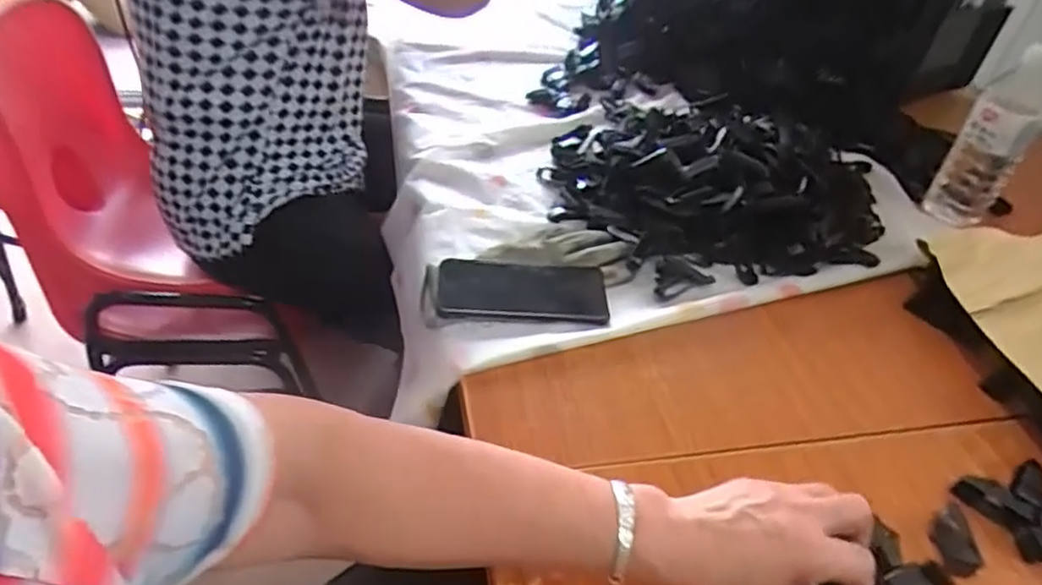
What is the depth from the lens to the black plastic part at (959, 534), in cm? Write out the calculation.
Opposite edges: (939, 510), (970, 575)
Actual span across the view ≈ 5.1 cm
Apparent span = sqrt((970 - 939)^2 + (575 - 510)^2) = 72 px
Focal length ≈ 680 px
Distance = focal length * actual span / apparent span = 680 * 5.1 / 72 = 48.2 cm
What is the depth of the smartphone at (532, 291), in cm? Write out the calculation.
Opposite edges: (435, 288), (607, 297)
Actual span across the view ≈ 16.5 cm
Apparent span = sqrt((607 - 435)^2 + (297 - 288)^2) = 172 px
Distance = focal length * actual span / apparent span = 680 * 16.5 / 172 = 65.2 cm
